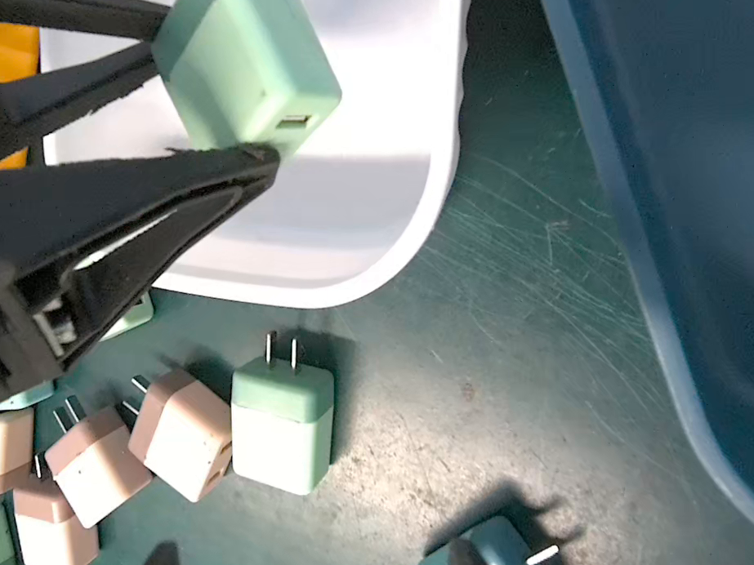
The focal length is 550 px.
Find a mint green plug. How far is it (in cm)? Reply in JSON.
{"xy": [238, 51], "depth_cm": 13.9}
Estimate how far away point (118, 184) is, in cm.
12.3
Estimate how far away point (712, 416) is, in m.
0.134
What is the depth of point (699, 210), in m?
0.179
